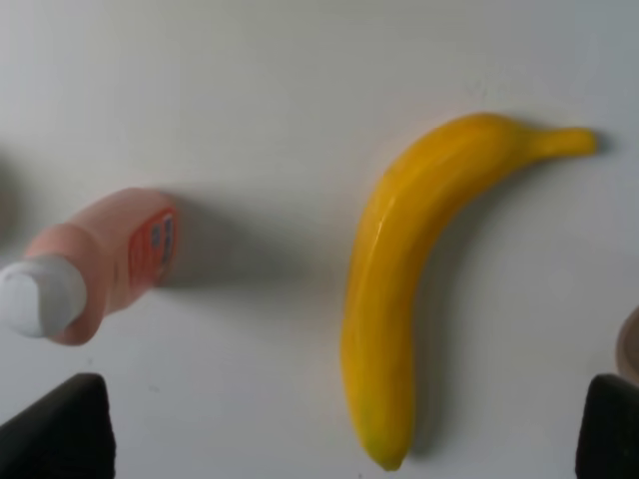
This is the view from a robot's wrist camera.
3D distance between the surface at (409, 239) and the surface at (288, 166): 2.8 in.
the bottle camera distance: 9.2 in.
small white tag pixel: Not in the image.
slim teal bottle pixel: Not in view.
